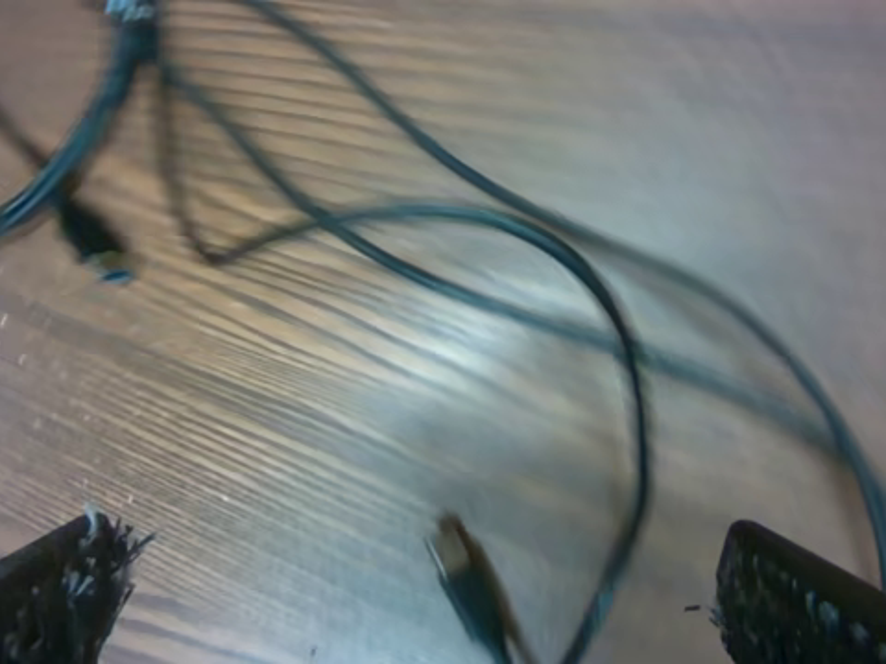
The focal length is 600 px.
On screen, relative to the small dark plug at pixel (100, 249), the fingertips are lower.
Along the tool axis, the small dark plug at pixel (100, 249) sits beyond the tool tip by 17.1cm.
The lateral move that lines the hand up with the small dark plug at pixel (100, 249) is 14.1cm left.
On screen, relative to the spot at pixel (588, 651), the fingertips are higher.
